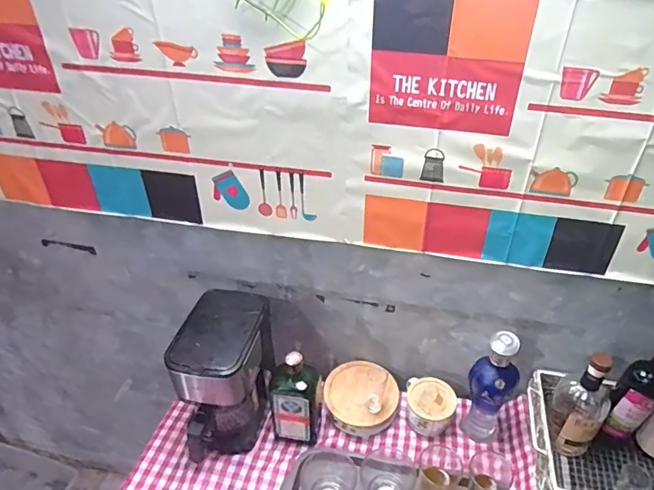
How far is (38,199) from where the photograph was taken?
948 mm

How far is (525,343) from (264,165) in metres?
0.60

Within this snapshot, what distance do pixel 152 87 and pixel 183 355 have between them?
439 millimetres

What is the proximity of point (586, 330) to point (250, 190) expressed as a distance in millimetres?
671

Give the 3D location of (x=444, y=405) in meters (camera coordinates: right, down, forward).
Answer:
(0.232, 0.316, 0.897)

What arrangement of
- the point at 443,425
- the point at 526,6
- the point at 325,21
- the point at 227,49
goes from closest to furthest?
the point at 526,6 → the point at 325,21 → the point at 227,49 → the point at 443,425

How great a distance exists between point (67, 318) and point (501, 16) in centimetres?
110.2

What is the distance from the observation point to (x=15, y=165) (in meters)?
0.88

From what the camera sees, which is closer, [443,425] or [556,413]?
[556,413]

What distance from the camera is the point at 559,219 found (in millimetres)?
729

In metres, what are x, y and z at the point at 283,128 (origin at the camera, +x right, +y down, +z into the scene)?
(-0.069, -0.189, 0.760)

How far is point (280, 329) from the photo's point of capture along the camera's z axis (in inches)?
39.33

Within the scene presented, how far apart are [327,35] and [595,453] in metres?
0.86

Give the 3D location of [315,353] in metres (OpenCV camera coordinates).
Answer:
(-0.023, 0.236, 1.009)

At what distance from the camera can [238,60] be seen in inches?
28.00

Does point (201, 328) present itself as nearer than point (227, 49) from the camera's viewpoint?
No

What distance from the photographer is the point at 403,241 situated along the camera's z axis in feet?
2.69

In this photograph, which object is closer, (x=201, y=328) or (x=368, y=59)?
(x=368, y=59)

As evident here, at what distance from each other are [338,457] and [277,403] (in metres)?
0.15

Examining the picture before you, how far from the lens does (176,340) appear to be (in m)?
0.81

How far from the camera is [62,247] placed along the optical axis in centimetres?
100.9

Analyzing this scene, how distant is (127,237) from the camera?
3.181 feet

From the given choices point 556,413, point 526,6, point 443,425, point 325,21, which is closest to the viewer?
point 526,6
